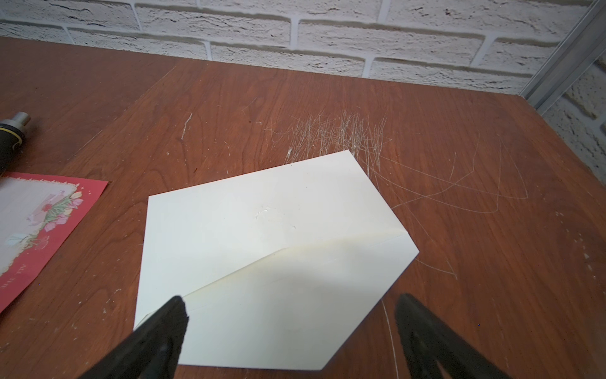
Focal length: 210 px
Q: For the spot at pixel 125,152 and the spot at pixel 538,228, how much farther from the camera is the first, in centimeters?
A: 5
